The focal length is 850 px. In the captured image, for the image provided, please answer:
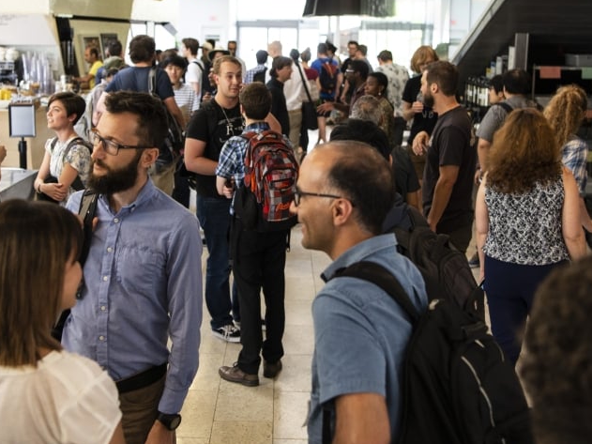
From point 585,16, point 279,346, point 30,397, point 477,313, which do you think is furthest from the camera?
point 585,16

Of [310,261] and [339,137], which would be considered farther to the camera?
[310,261]

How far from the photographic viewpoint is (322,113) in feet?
35.7

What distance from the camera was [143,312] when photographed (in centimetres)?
250

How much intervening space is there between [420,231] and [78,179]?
9.82 feet

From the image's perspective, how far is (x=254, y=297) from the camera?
480cm

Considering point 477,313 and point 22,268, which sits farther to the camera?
point 477,313

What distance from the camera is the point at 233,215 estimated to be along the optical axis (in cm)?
493

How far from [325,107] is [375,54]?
42.6 ft

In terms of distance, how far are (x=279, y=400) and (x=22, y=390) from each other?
3.17 m

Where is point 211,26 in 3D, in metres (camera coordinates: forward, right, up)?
(35.85, -3.54, 8.18)

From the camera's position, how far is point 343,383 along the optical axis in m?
1.78

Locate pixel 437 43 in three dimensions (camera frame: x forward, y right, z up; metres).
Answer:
(14.70, 2.42, 3.04)

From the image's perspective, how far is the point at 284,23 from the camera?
131ft

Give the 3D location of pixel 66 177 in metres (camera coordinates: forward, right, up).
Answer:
(4.92, -1.33, 0.26)

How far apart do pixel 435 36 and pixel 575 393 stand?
14.6 metres

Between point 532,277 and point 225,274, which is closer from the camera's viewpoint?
point 532,277

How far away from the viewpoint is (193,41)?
12.9 meters

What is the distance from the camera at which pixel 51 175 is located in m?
5.44

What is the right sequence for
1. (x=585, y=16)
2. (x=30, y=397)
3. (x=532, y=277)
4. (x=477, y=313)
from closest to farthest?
1. (x=30, y=397)
2. (x=477, y=313)
3. (x=532, y=277)
4. (x=585, y=16)

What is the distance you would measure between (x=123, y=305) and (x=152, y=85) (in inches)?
199

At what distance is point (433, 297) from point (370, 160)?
37 centimetres

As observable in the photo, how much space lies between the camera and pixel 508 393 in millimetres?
1807
